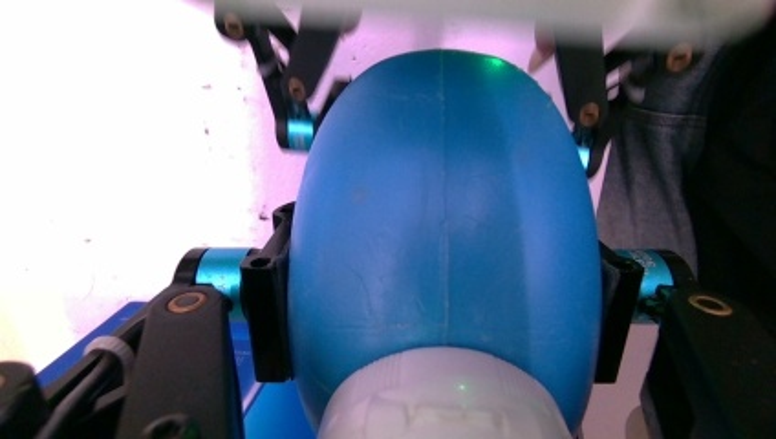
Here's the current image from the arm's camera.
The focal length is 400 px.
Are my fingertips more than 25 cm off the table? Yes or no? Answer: No.
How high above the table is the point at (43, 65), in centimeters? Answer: 0.0 cm.
